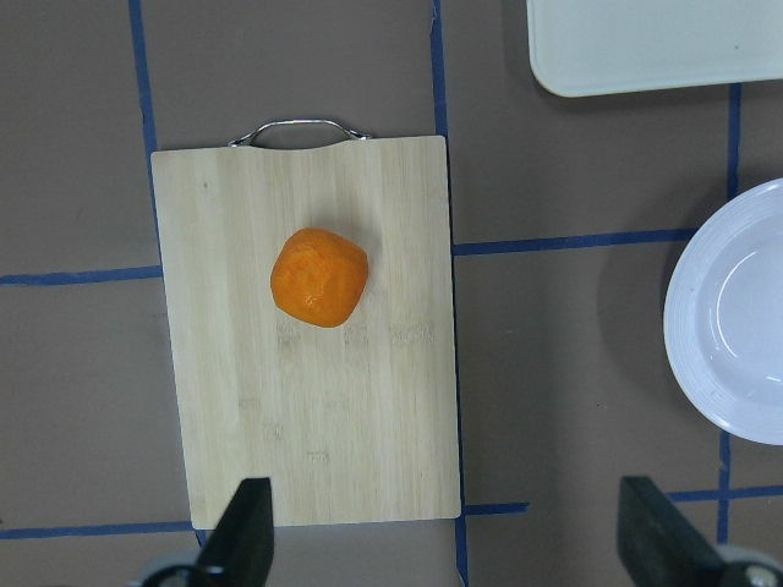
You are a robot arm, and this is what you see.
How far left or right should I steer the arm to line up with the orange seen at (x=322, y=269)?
6.6cm left, roughly.

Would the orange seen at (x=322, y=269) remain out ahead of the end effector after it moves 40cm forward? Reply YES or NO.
NO

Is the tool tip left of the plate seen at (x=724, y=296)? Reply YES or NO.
YES

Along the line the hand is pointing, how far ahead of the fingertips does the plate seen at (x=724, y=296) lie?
32.1cm.

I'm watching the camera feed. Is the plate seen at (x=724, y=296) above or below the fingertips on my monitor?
In the photo, the plate seen at (x=724, y=296) is above the fingertips.

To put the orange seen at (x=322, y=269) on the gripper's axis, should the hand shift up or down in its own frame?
Go up.

